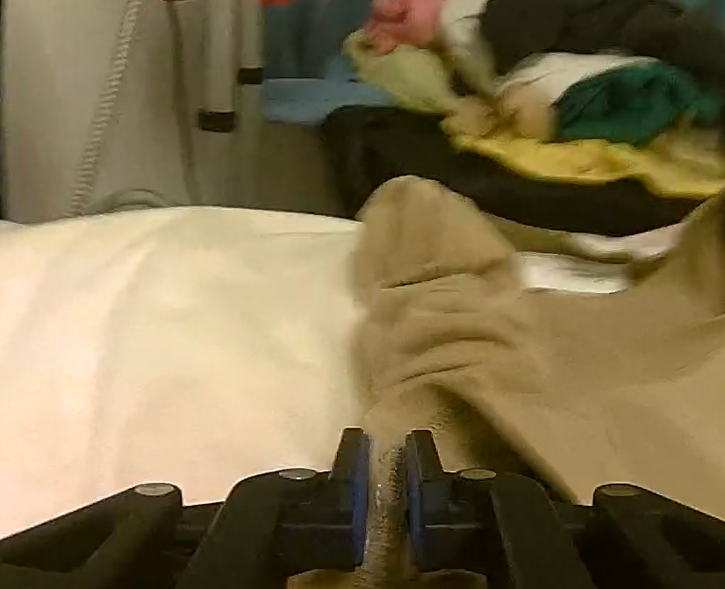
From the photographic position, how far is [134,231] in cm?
30.0

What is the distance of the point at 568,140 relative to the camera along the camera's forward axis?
0.89 m

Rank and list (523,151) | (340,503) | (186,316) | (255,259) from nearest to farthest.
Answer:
(340,503)
(186,316)
(255,259)
(523,151)

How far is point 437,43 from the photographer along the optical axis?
0.98 metres

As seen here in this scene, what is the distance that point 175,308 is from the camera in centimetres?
25.6

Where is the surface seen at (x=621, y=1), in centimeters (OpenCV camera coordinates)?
(36.6, -41.9, 82.2)

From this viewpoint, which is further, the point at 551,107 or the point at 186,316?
the point at 551,107

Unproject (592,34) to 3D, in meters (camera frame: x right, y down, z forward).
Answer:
(0.316, -0.360, 0.822)

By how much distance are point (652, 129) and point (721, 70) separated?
0.16m

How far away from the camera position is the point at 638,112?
845 mm

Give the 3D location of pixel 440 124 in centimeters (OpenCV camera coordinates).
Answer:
(11.6, -25.8, 97.1)

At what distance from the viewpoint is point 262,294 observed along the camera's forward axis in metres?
0.28

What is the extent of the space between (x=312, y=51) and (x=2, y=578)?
1.22 meters

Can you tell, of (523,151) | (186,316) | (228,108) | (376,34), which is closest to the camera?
(186,316)

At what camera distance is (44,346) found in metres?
0.23

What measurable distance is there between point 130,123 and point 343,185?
1.636 feet

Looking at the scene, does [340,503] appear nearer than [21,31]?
Yes

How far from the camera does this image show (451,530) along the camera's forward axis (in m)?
0.09

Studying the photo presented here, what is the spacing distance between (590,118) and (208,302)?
2.471 ft

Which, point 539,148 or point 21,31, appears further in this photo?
point 21,31

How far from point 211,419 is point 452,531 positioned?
0.438ft

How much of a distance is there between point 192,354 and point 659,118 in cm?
82.0

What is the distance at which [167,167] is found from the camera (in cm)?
125.2
